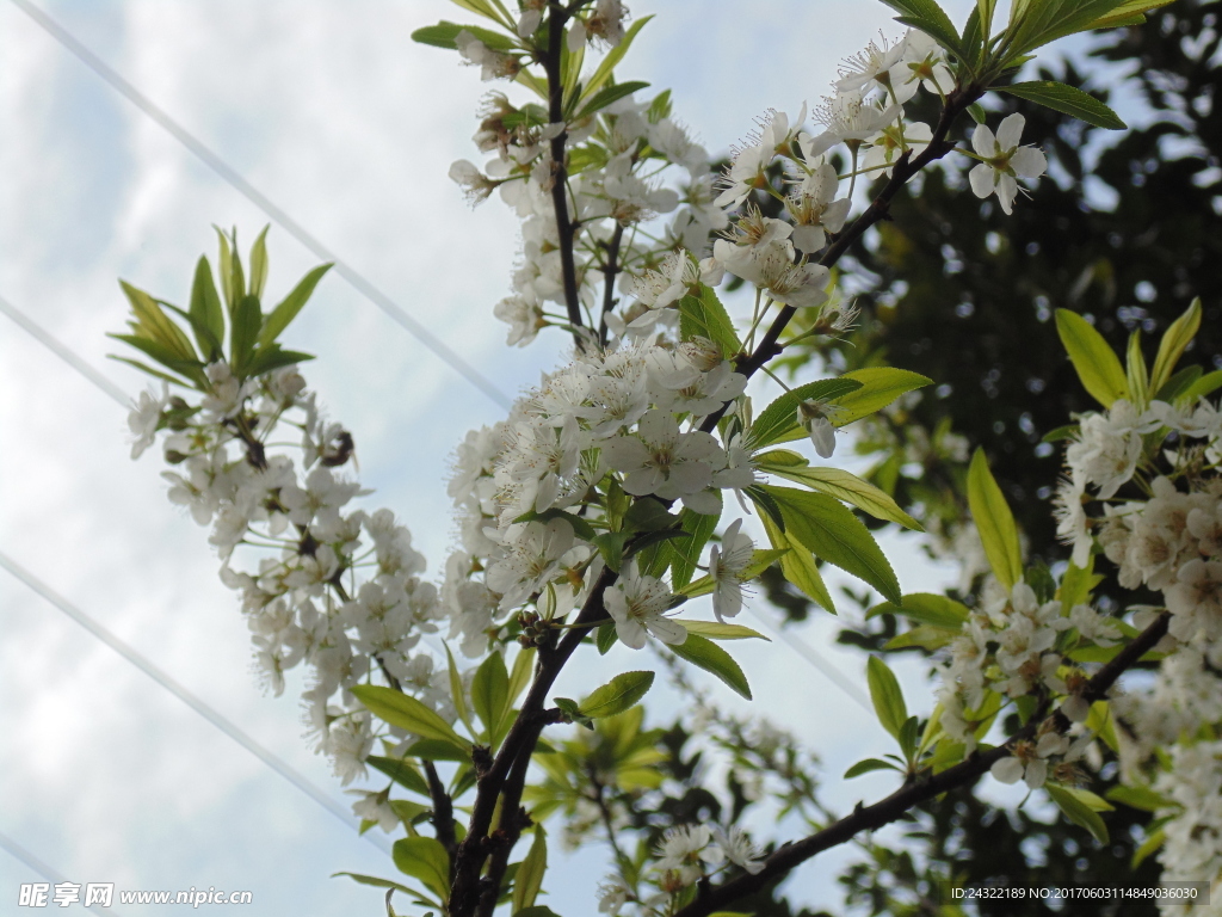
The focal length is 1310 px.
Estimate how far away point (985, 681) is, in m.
0.435
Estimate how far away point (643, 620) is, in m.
0.294
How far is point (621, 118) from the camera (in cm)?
45.5
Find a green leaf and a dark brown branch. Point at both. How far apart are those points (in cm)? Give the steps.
Green leaf: pixel (851, 493), depth ≈ 33.7 cm
Dark brown branch: pixel (859, 229), depth ≈ 30.2 cm
Difference in the image plane ≈ 6.2 cm
Depth difference = 33.7 - 30.2 = 3.5 cm
Total distance = √(difference in the image plane² + depth difference²) = √(6.2² + 3.5²) = 7.1 cm
